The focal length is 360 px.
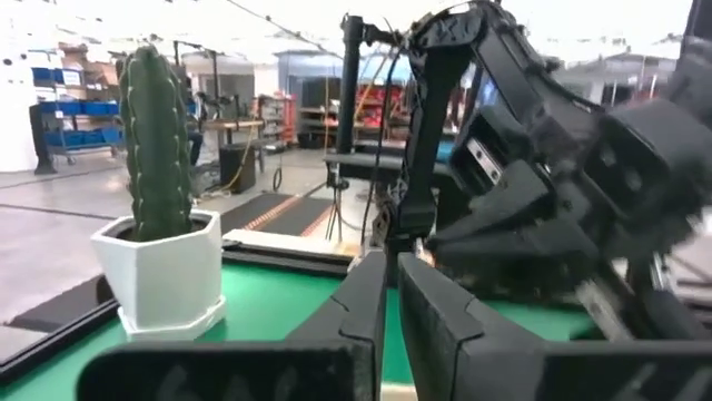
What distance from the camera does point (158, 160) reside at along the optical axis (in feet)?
1.475

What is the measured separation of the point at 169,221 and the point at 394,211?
32.0cm

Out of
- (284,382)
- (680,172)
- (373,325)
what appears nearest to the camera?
(284,382)

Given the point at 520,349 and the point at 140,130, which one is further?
the point at 140,130

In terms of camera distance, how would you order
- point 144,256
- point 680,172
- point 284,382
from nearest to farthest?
1. point 284,382
2. point 680,172
3. point 144,256

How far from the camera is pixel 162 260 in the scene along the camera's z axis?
17.62 inches

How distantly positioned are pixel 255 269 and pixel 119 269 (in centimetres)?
30.8

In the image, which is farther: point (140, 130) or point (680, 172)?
point (140, 130)

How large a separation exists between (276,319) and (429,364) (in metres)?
0.534

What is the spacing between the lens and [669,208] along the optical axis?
0.610ft

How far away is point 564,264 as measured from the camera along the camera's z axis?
20.3cm

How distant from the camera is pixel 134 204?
0.469 metres

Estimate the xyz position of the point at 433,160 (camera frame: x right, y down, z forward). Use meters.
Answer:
(0.108, -0.063, 0.522)

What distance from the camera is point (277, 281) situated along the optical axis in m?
0.693

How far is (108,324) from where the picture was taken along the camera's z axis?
0.518 metres

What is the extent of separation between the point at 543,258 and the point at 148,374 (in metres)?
0.212

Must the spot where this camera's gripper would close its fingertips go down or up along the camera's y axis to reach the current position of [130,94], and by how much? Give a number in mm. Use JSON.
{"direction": "up", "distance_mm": 151}

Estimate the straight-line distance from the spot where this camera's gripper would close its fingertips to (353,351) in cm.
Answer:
7.6

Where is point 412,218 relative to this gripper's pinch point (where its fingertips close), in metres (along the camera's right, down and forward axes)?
(0.072, 0.004, 0.450)

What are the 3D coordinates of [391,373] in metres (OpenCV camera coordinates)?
(0.041, 0.218, 0.461)

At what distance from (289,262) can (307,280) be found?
76 millimetres

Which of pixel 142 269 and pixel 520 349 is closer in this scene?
pixel 520 349

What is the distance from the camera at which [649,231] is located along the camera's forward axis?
0.194 meters

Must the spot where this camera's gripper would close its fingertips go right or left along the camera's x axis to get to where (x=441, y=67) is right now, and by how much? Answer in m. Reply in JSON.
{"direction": "right", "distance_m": 0.094}

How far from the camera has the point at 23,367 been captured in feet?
1.374

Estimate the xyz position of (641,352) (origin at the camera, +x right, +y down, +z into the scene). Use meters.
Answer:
(0.028, 0.015, 0.035)
